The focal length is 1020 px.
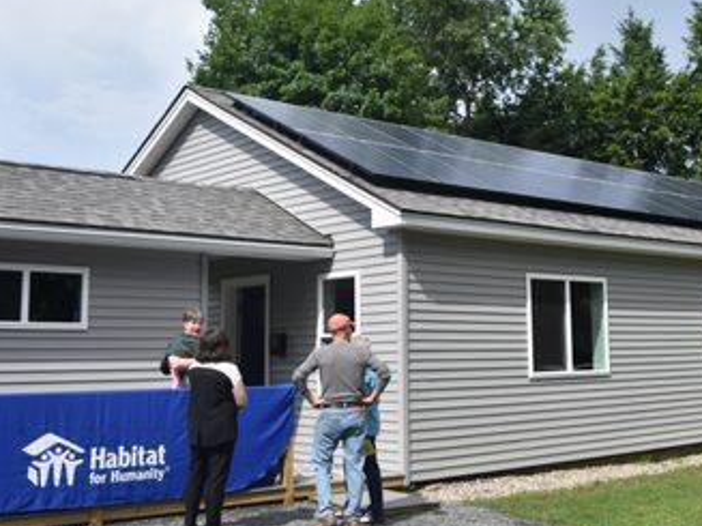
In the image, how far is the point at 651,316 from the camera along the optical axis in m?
14.7

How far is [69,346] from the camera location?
11379 millimetres

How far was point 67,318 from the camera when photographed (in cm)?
1144

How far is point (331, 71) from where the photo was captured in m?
35.8

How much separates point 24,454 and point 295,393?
8.66ft

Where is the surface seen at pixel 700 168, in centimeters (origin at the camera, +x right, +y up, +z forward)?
(1230, 330, 3494)

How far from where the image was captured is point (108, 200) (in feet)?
41.0

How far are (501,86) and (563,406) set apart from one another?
32613 mm

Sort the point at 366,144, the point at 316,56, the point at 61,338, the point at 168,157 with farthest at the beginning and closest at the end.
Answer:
the point at 316,56
the point at 168,157
the point at 366,144
the point at 61,338

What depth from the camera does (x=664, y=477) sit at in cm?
1277

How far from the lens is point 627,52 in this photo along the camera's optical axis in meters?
41.1

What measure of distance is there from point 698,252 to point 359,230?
5646 millimetres

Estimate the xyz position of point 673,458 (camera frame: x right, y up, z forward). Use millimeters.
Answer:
(4796, -2912, 15074)

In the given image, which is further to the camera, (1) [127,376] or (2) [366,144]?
(2) [366,144]

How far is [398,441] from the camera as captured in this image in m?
11.6

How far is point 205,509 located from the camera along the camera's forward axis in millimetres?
9579

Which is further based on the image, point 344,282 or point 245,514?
point 344,282

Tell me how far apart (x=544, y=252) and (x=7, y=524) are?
723cm

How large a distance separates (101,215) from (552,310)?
583 cm

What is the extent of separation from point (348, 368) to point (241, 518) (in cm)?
200

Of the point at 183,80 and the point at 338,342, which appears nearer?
the point at 338,342

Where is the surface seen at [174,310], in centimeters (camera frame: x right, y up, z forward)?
(-206, -54, 1223)

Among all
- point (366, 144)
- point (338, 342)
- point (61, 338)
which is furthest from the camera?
point (366, 144)
